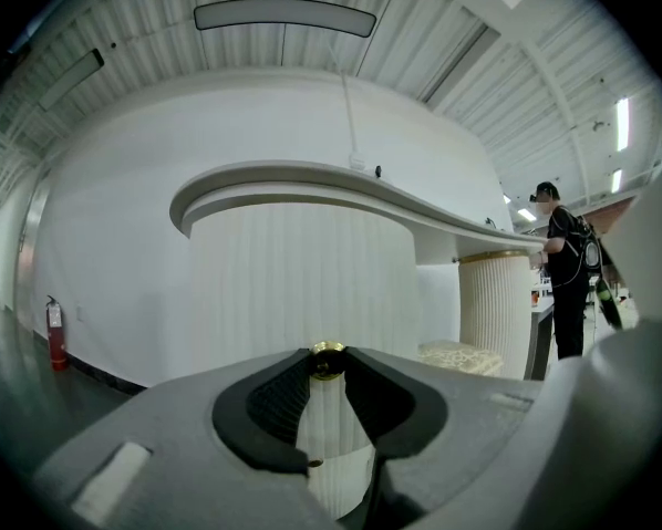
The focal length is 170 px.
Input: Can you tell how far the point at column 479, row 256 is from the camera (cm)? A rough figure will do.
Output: 46 centimeters
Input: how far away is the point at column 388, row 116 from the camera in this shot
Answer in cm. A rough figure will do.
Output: 106 centimeters
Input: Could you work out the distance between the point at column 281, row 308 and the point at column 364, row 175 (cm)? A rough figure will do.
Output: 16 centimeters
